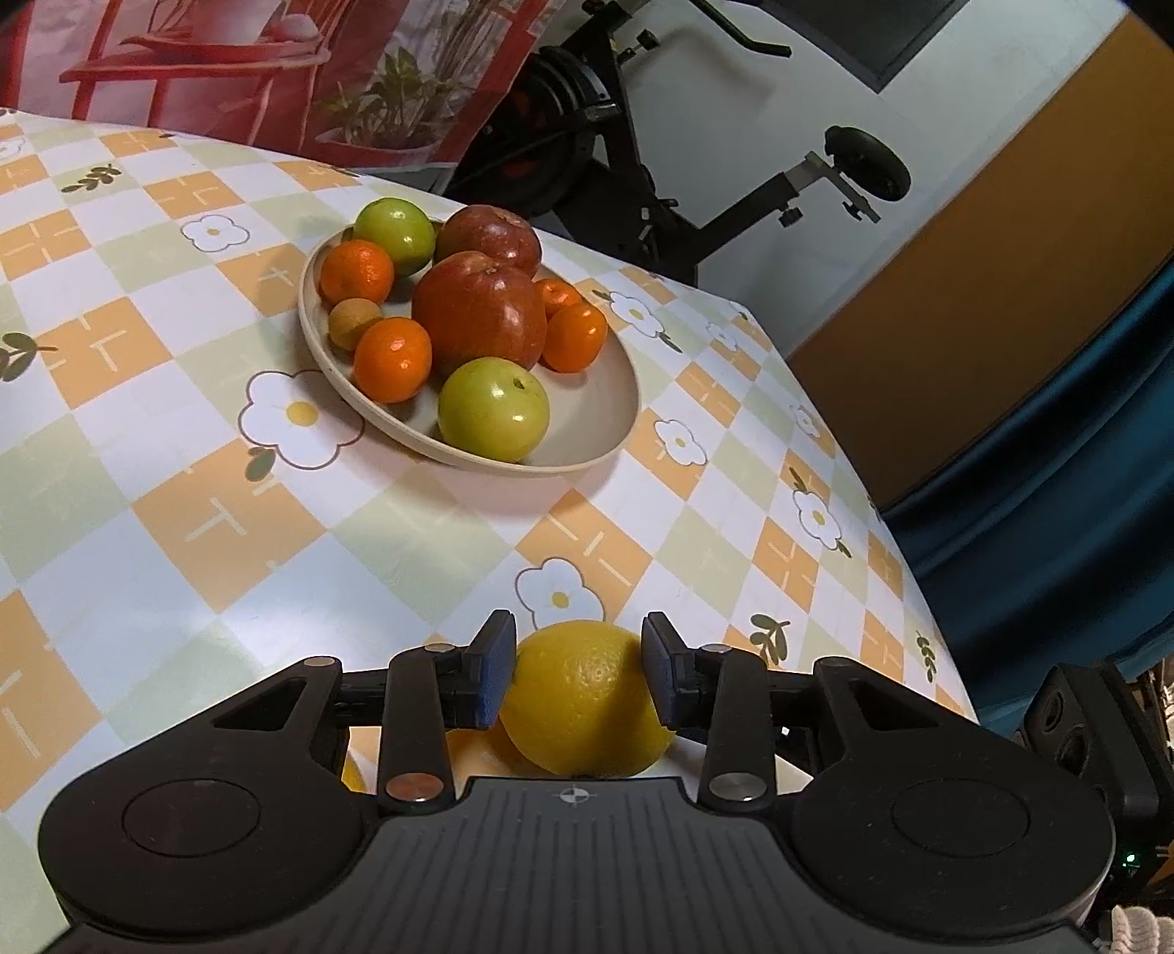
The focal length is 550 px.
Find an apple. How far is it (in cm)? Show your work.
Location: (491, 409)
Opposite edges: (441, 390), (548, 426)
Size in pixels = √((548 − 441)² + (426 − 390)²) = 113 px
Physical size ≈ 4.8 cm
Depth = focal length × physical size / size in pixels = 550 × 4.8 / 113 = 23.4 cm
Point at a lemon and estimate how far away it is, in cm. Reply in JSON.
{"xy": [577, 710], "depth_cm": 14.4}
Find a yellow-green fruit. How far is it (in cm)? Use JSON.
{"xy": [352, 316], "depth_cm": 22.5}
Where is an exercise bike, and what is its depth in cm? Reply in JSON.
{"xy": [532, 164], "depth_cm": 115.7}
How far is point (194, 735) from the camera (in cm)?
6.2
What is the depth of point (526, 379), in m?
0.231
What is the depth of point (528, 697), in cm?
14.9
